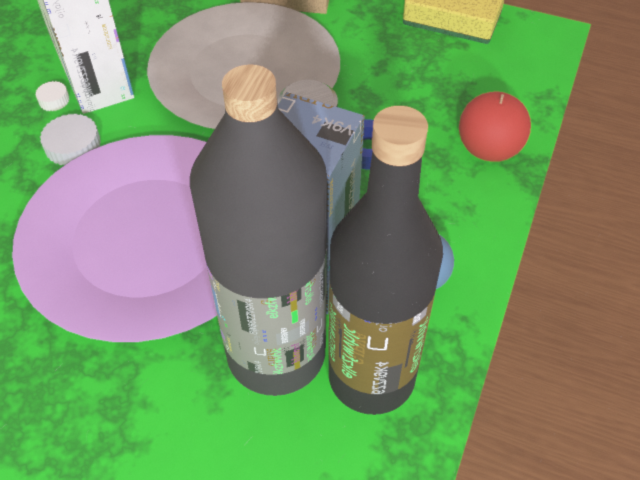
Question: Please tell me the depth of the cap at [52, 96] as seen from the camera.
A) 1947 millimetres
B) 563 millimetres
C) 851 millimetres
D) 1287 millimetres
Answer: C)

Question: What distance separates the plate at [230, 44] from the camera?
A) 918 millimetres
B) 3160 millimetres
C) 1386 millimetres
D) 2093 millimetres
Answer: A)

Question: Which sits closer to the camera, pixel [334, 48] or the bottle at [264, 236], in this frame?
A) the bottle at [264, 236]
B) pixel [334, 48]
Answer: A)

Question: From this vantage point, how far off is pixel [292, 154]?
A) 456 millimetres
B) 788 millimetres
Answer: A)

